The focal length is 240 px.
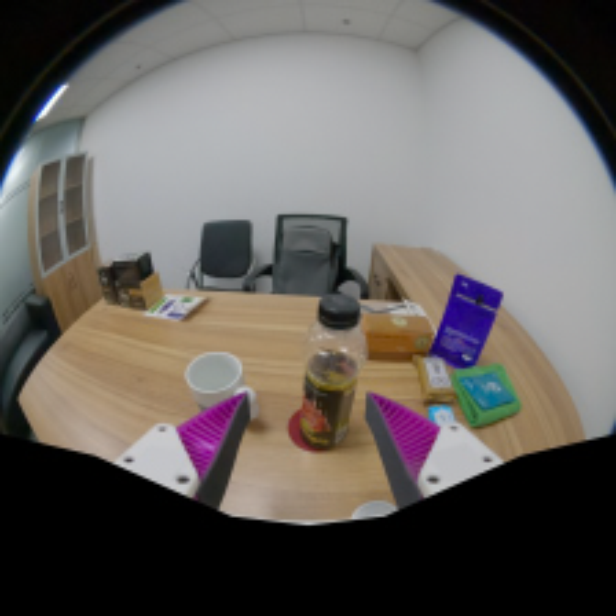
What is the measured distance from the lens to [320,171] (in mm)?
1492

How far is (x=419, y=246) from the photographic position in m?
1.70

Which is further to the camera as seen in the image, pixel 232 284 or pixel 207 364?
pixel 232 284

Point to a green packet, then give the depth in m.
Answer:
(488, 397), 0.337 m

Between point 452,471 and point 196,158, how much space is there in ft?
6.65

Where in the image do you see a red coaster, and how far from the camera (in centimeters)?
[298,433], 33.9 centimeters

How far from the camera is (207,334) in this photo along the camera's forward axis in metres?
0.56

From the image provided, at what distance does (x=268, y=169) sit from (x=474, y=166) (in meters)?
1.34

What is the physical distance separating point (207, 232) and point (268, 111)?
1011mm

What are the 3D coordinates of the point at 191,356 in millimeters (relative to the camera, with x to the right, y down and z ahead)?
(-262, 110, 480)

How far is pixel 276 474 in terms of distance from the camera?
0.898 feet

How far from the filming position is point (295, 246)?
1281mm

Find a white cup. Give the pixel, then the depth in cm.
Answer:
[213,375], 37.6 cm

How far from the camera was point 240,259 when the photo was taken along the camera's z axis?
61.38 inches

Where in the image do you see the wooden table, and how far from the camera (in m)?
(138, 372), 0.409 m

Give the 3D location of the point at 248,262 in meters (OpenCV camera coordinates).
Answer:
(-0.406, -0.295, 1.559)

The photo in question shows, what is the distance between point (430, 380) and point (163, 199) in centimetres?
210.5

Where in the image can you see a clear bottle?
[331,386]

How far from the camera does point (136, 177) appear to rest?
1.44 m

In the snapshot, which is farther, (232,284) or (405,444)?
(232,284)

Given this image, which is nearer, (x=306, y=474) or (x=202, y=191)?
(x=306, y=474)

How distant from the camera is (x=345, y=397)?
0.26 meters

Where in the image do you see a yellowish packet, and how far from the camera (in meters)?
(435,380), 0.394 meters
